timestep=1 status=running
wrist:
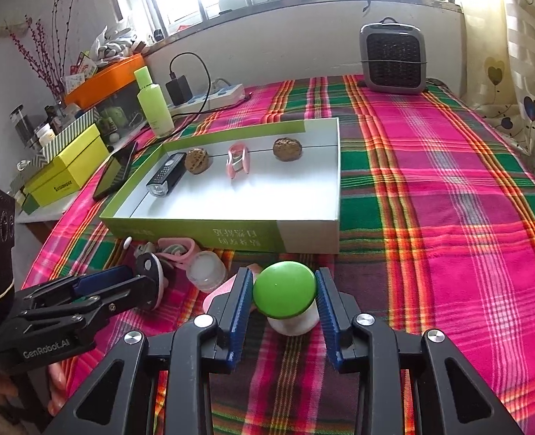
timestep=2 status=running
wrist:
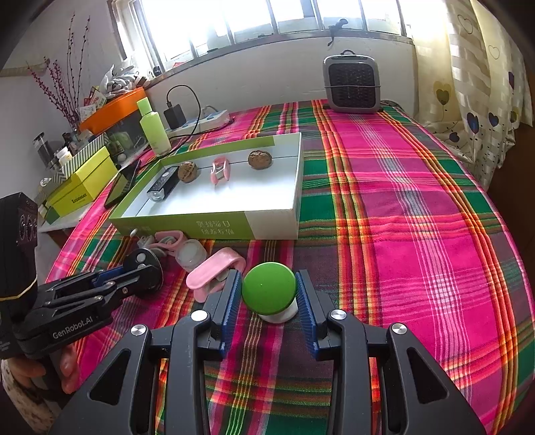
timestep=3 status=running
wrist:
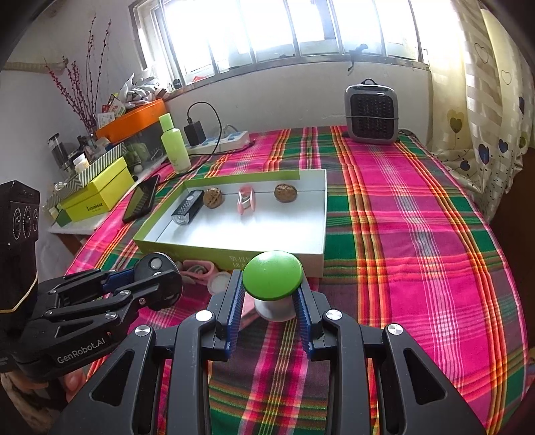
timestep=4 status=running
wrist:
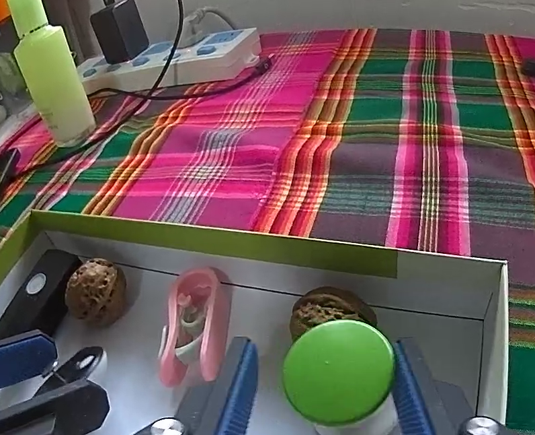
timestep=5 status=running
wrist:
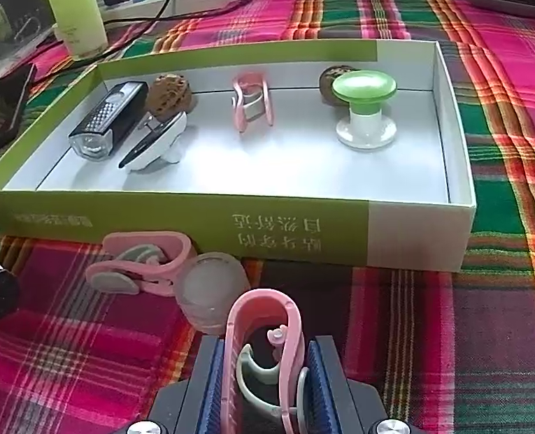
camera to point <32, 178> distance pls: 239mm
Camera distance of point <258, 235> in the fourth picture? 153mm
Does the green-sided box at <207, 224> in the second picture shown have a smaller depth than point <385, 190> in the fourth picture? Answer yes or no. yes
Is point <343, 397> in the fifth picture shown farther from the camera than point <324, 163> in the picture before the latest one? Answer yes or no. no
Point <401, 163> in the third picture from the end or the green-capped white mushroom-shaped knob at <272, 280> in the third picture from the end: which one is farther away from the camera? point <401, 163> in the third picture from the end
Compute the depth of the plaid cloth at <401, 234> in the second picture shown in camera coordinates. 149mm
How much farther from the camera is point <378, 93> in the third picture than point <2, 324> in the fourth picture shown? 133mm
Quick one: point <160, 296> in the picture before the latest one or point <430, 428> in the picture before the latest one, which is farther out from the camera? point <160, 296> in the picture before the latest one
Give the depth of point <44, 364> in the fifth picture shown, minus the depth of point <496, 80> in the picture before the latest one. -120mm
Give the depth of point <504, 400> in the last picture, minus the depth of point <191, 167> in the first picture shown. -153mm
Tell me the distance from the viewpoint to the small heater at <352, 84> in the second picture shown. 313mm
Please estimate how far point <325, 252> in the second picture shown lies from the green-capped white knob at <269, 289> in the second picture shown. 74mm
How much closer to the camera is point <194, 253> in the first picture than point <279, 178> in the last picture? 36mm
